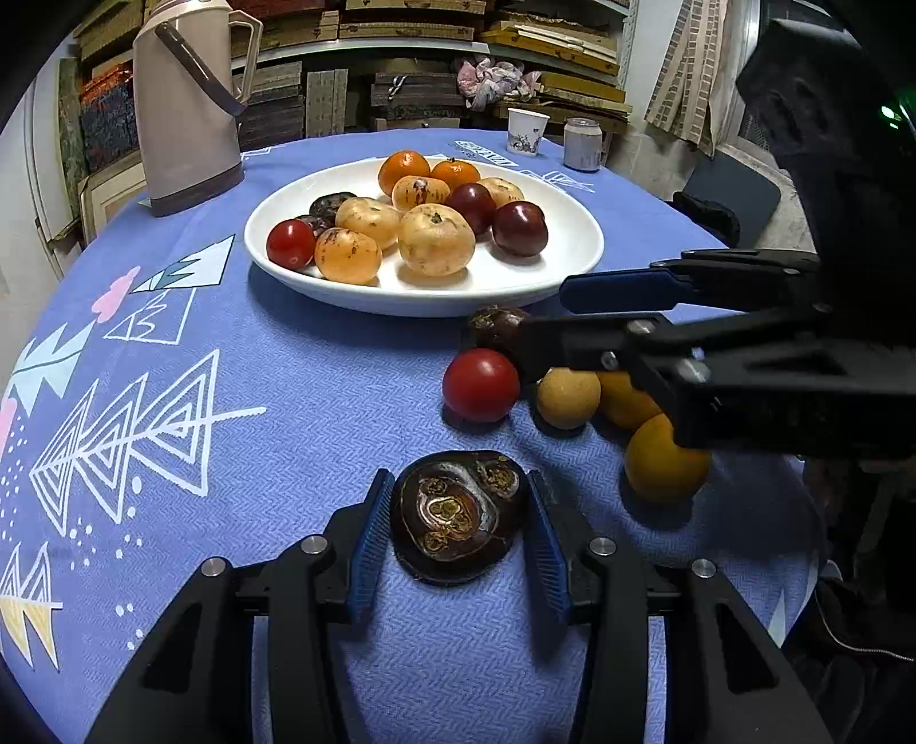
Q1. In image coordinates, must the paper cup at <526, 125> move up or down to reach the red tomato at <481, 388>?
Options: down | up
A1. down

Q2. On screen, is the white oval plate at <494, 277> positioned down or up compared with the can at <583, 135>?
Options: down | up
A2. down

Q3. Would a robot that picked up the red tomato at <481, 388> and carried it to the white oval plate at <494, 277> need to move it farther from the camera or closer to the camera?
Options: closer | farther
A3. farther

